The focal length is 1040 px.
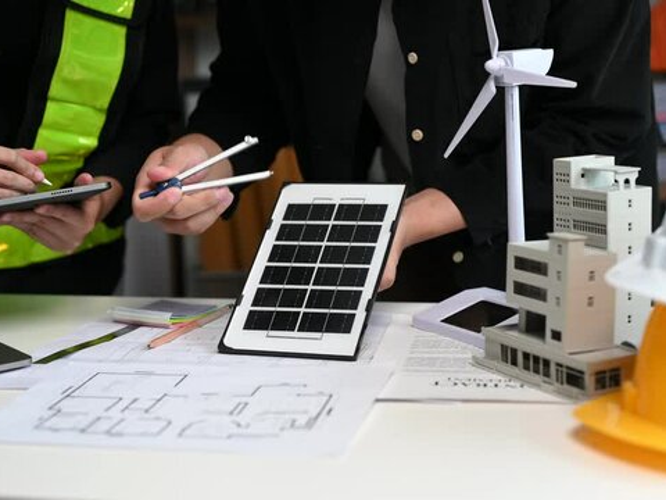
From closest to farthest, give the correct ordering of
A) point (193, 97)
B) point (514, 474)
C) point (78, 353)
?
1. point (514, 474)
2. point (78, 353)
3. point (193, 97)

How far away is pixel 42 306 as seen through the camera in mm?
1410

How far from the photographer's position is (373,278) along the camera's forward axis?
3.81 ft

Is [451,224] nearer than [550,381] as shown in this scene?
No

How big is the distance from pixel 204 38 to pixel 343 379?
2.14 meters

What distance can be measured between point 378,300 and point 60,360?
0.50 meters

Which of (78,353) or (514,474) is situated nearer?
(514,474)

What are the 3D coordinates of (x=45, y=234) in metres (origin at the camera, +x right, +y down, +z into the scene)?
(-0.39, -0.02, 1.42)

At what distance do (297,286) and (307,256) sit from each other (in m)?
0.04

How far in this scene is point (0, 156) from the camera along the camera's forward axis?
1294 mm

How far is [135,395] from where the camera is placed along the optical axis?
1.01 meters

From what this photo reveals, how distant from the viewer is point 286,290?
1181 millimetres

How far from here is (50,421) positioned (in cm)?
95

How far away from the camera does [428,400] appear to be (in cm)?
97

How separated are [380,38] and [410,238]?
364 mm

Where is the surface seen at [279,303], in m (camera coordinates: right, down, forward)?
(-0.06, 0.06, 1.17)

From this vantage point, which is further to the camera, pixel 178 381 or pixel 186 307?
pixel 186 307

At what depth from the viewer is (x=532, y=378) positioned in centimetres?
99

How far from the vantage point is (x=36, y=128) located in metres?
1.57

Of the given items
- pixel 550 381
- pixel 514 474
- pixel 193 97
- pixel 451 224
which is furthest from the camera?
pixel 193 97

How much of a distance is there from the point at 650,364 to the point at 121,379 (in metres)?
0.52

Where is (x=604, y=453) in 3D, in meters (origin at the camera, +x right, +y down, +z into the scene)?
(0.22, 0.16, 0.84)

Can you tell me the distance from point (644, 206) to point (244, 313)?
447 mm
